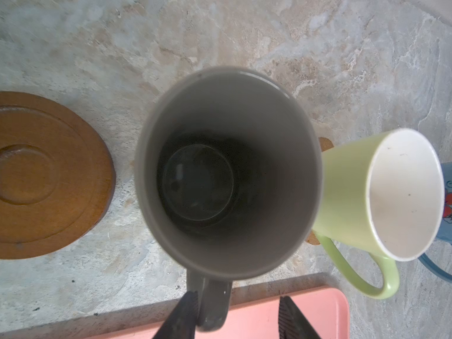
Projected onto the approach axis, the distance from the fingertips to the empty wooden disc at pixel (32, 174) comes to 7.4 centimetres.
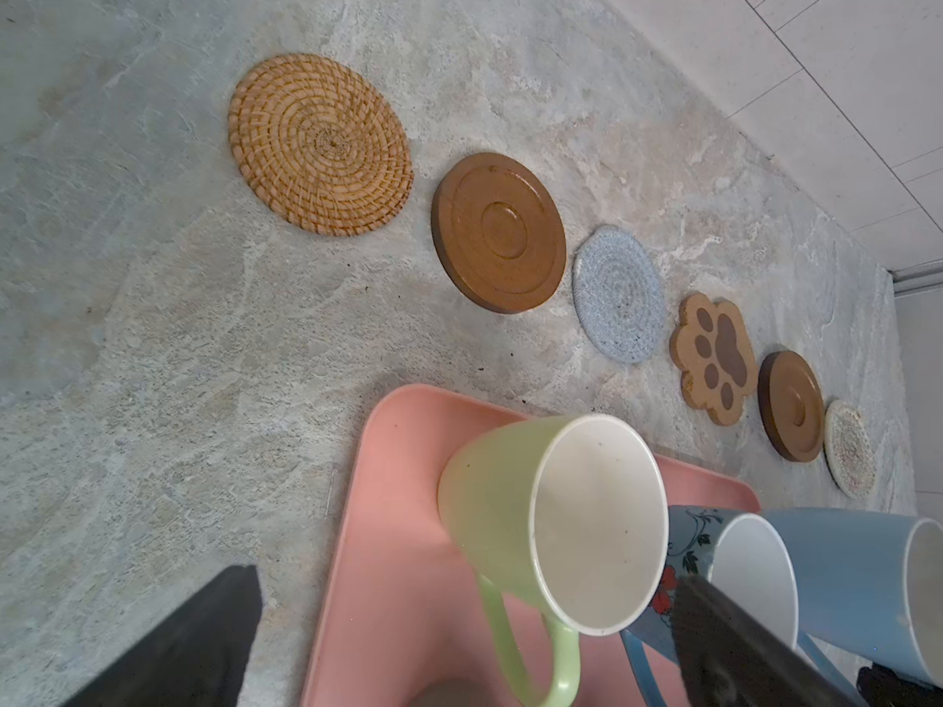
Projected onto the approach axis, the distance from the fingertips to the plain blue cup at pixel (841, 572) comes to 13.2 centimetres.
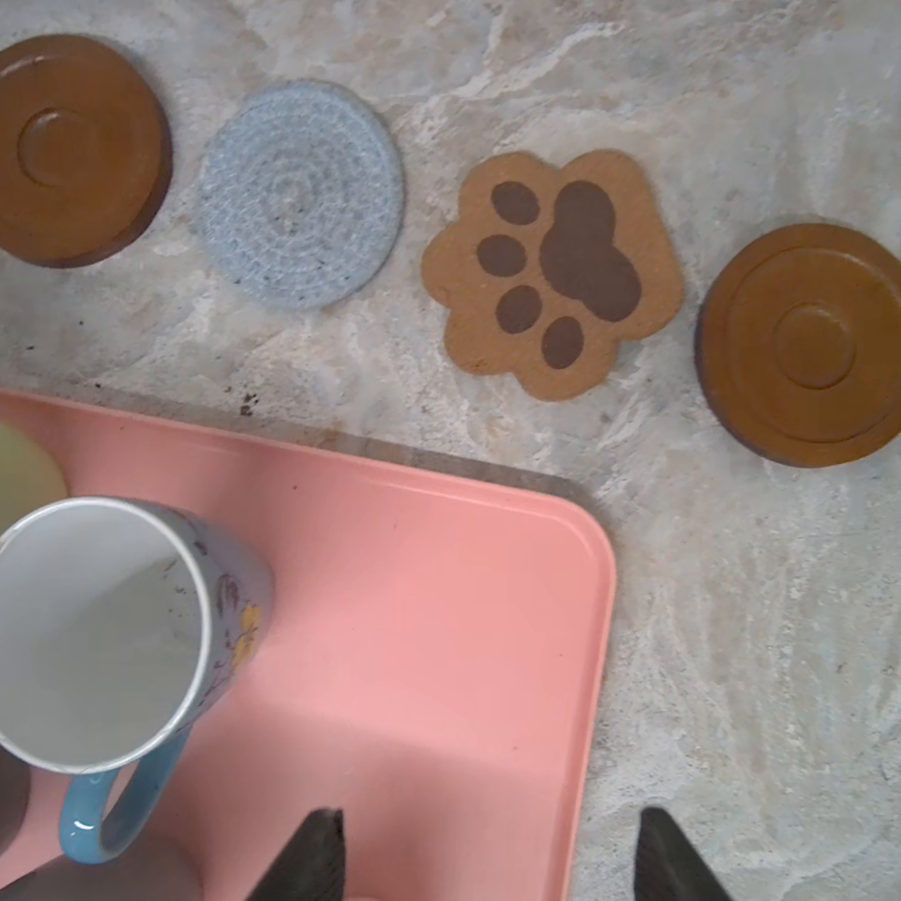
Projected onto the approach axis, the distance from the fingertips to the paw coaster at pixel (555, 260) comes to 26.3 centimetres.
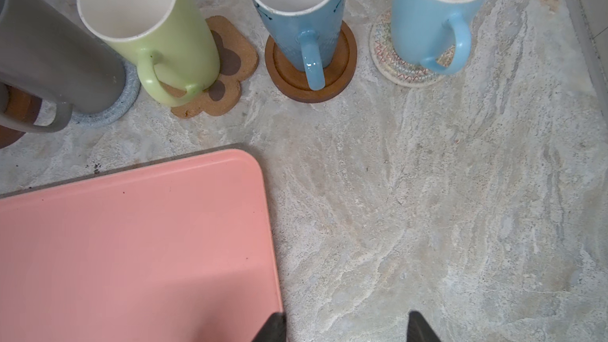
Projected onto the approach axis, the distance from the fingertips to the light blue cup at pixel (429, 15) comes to 19.8 centimetres.
